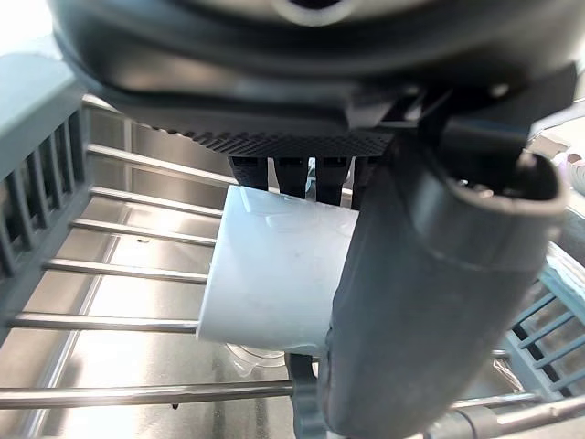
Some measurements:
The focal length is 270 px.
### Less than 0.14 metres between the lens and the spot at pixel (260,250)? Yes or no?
Yes

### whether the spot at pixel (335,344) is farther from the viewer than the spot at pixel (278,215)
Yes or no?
No

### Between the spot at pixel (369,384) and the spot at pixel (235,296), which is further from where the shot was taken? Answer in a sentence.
The spot at pixel (235,296) is further away.

